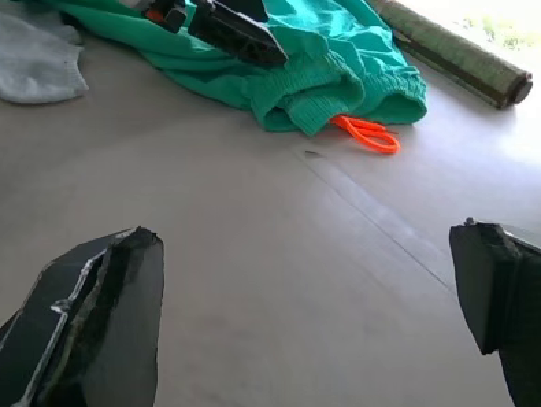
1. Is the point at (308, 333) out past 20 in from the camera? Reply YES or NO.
NO.
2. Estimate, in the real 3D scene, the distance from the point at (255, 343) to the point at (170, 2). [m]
The distance is about 0.244 m.
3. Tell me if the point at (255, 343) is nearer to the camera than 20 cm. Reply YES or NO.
NO.
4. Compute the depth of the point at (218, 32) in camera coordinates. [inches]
It's 13.7 in away.
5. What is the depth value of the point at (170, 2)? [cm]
36.4 cm or so.
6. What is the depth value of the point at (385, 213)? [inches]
Roughly 13.0 in from the viewpoint.
